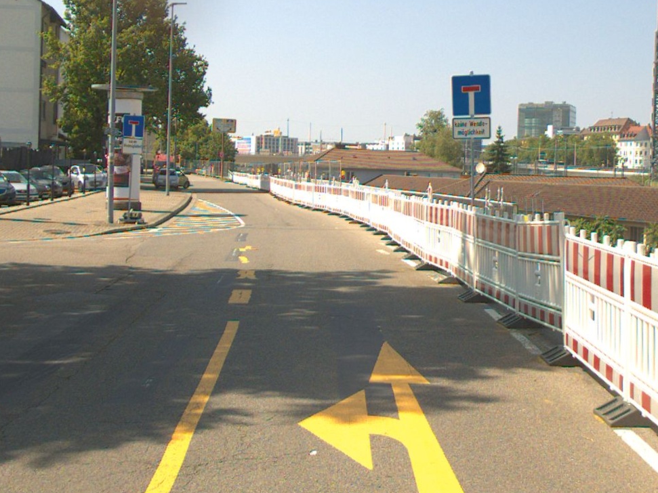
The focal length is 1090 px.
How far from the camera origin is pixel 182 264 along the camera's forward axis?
61.4 feet

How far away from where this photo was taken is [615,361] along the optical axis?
762 centimetres

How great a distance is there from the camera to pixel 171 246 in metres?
23.3

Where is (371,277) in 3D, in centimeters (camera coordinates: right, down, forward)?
(64, 44, 1645)

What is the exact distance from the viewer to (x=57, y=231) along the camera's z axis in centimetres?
2917

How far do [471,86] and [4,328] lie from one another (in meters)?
8.27

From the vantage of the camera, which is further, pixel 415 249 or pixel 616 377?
pixel 415 249

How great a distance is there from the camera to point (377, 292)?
47.2ft

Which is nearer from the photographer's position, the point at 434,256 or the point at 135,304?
the point at 135,304

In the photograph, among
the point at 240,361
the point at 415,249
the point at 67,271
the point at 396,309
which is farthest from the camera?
the point at 415,249

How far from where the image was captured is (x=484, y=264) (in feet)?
43.6

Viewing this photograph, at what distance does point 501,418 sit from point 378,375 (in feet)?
5.20

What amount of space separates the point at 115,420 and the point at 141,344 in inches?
118

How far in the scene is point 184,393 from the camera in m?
7.94

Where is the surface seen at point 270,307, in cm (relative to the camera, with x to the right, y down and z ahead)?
(-68, 67, 1272)

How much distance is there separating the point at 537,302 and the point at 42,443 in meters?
5.48

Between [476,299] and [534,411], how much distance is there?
5.99 meters

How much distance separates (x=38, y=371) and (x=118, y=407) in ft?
5.39

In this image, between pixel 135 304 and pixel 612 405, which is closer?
pixel 612 405

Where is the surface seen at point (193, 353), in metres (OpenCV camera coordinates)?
(-1.18, 0.89, 9.68)

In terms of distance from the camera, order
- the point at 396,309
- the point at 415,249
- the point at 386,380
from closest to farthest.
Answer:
1. the point at 386,380
2. the point at 396,309
3. the point at 415,249

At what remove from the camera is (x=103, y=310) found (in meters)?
12.7

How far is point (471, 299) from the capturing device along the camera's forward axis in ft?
44.0
